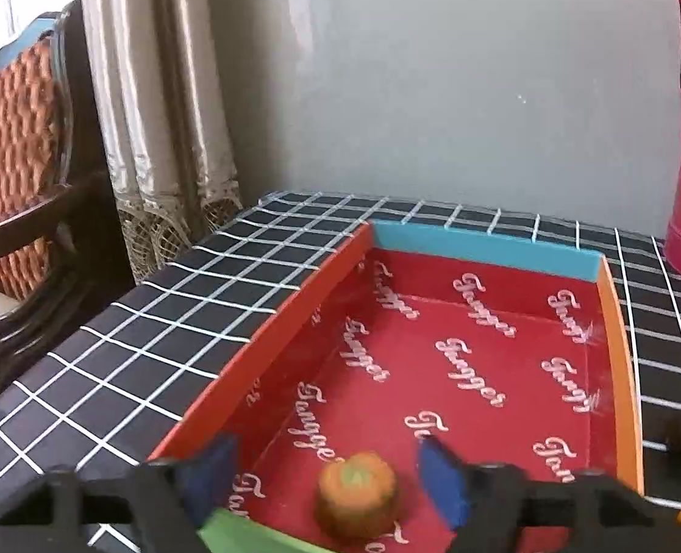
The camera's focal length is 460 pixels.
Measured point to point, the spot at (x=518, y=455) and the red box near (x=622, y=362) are 6.9 centimeters apart.
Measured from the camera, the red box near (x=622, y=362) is 17.6 centimeters away.
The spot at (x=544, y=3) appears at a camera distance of 40.6 centimeters.
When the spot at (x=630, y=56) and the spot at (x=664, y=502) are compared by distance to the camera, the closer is the spot at (x=664, y=502).
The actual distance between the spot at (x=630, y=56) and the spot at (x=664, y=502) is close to 45.2 centimeters.
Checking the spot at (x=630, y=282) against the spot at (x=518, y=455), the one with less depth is the spot at (x=518, y=455).
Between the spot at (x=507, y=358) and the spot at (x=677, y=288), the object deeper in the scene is the spot at (x=677, y=288).
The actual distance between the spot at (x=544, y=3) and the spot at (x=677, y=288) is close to 33.2 centimeters.
